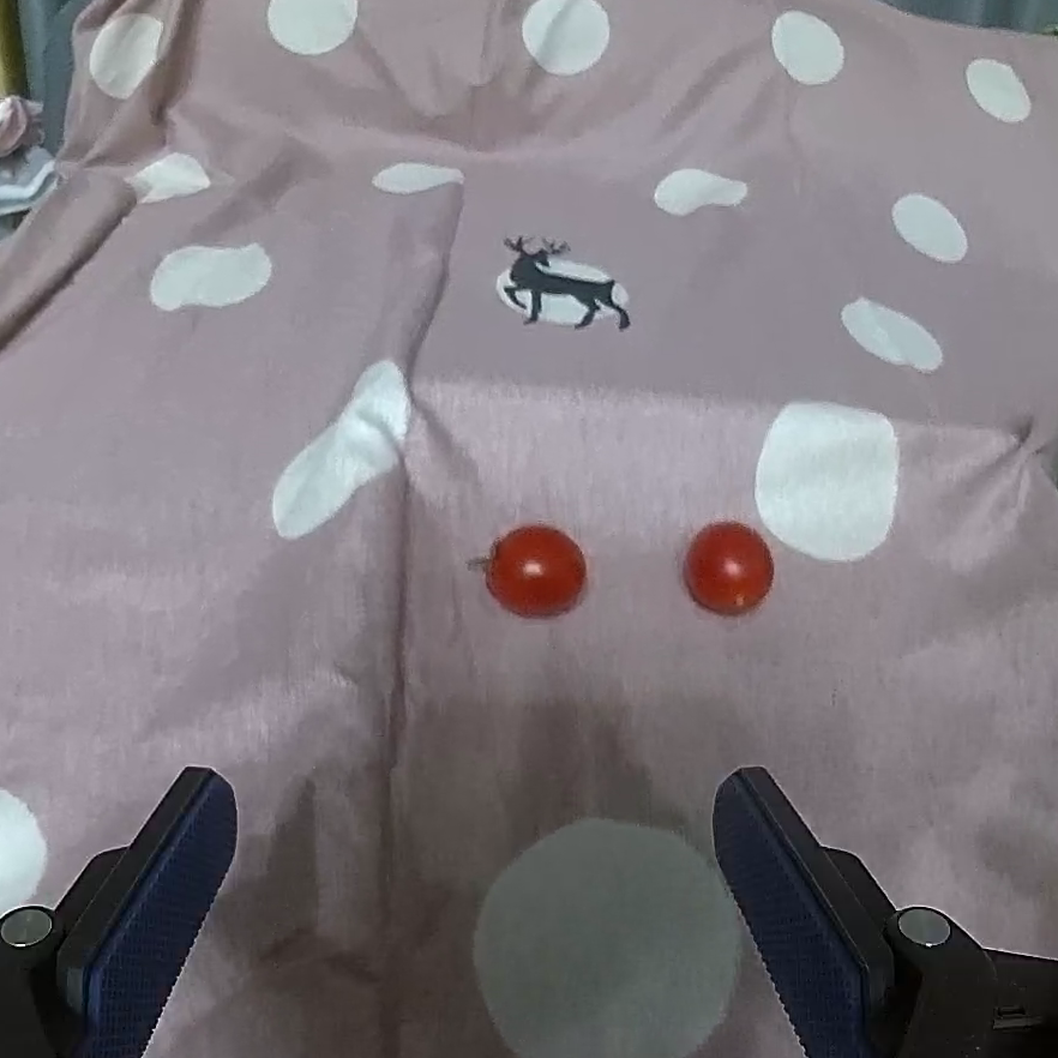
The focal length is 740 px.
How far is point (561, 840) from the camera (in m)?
0.180
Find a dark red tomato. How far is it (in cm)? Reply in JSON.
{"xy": [727, 561], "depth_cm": 22.0}
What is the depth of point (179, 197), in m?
0.419
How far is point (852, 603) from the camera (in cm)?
23.8
